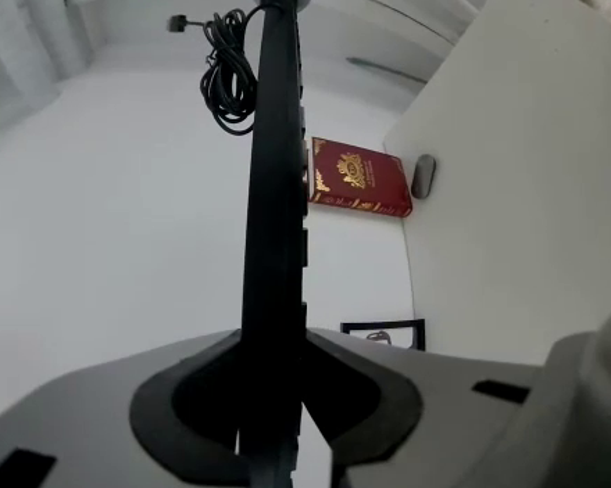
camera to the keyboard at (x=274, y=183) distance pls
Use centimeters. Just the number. 10
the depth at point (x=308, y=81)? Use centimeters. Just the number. 67
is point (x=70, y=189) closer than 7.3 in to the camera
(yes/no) No
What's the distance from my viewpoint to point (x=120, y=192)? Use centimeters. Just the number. 35
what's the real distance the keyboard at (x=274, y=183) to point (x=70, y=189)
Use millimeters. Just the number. 581
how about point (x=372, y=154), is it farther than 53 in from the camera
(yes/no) No
